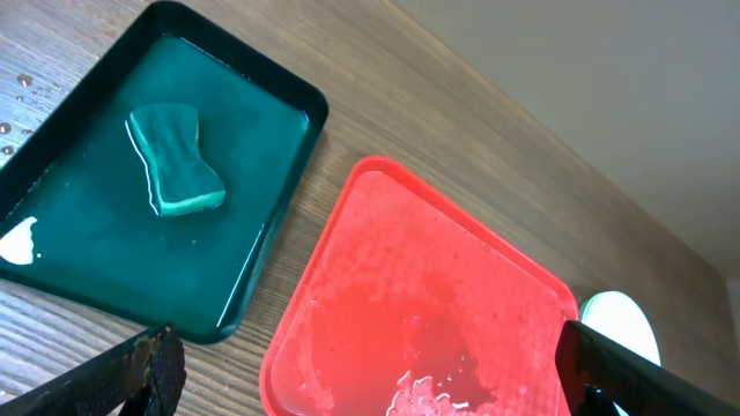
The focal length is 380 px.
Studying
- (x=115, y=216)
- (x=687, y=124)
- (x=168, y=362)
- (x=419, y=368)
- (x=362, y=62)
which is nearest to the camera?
(x=168, y=362)

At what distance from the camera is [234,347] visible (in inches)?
12.69

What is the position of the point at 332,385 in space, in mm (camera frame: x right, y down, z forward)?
(-36, 166, 353)

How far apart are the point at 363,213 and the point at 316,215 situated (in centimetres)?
5.7

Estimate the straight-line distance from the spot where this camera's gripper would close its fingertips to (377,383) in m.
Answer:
0.315

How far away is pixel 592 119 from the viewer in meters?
0.636

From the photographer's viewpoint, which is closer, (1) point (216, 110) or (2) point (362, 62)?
(1) point (216, 110)

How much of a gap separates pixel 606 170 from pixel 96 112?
0.801 metres

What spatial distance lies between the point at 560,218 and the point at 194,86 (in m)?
0.567

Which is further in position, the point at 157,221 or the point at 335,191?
the point at 335,191

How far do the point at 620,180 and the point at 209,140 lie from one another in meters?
0.748

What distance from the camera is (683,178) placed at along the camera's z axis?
26.83 inches

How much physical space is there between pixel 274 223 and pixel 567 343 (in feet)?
0.984

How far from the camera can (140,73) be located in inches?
13.59

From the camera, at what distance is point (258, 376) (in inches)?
12.81

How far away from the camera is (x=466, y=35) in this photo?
57.7cm

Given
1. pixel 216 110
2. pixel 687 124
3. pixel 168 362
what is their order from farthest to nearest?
pixel 687 124, pixel 216 110, pixel 168 362

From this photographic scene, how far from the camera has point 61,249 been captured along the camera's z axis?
280 millimetres

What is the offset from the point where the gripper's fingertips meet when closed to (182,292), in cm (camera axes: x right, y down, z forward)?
(-15.6, 3.6, 21.6)

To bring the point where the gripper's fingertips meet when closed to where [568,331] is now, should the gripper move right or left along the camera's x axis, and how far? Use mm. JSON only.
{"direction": "right", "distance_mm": 49}

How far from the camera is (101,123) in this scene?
31.7cm

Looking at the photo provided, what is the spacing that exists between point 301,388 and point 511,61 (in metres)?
0.552

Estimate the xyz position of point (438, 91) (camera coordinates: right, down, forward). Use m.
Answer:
(0.101, -0.175, 0.557)

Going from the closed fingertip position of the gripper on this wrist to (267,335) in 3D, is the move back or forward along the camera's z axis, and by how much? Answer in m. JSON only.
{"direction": "forward", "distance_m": 0.244}

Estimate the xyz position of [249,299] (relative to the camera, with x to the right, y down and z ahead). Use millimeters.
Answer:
(-103, 77, 319)

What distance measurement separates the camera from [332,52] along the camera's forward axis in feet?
1.560
